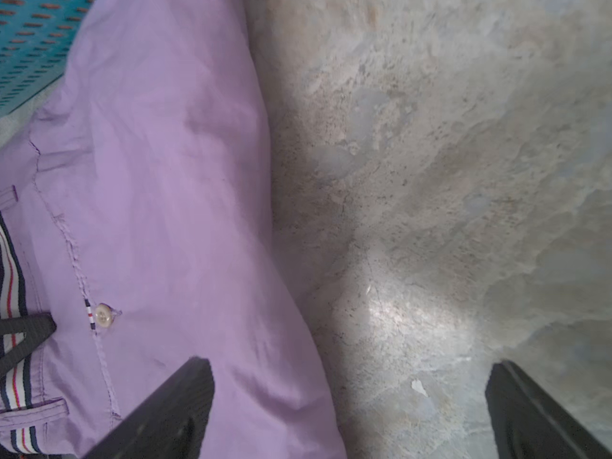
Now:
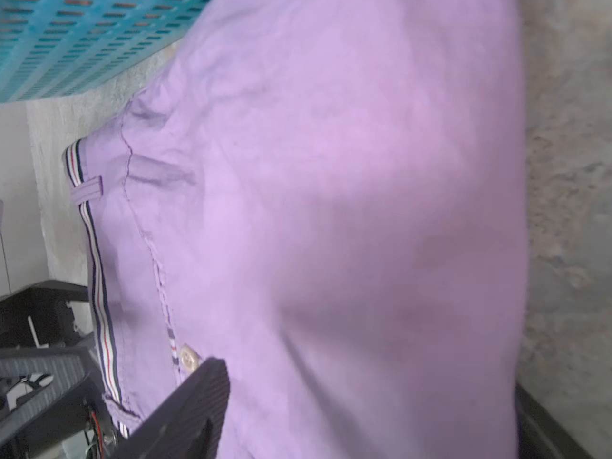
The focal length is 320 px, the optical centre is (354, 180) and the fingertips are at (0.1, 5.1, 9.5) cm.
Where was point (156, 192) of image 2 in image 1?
[61, 171]
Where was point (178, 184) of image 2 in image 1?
[79, 158]
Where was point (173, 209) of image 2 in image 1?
[77, 179]
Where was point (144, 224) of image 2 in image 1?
[55, 208]
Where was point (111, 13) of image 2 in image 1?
[30, 23]
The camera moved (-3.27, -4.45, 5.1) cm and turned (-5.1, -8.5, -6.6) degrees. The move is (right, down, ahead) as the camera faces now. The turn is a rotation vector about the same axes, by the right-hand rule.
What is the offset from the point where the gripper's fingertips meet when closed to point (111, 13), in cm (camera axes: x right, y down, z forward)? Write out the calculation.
Same point in image 1: (30, 23)
Lens distortion: small, but non-square pixels can throw off triangulation
Estimated depth ≈ 10.0 cm
Right of the camera ≈ -7.6 cm
Down from the camera ≈ -4.9 cm
Offset = (right, down, depth) - fingertips = (-7.6, -4.9, 10.0) - (0.1, 5.1, 9.5) = (-7.7, -10.0, 0.5) cm
Would closing now pinch that exact spot? no
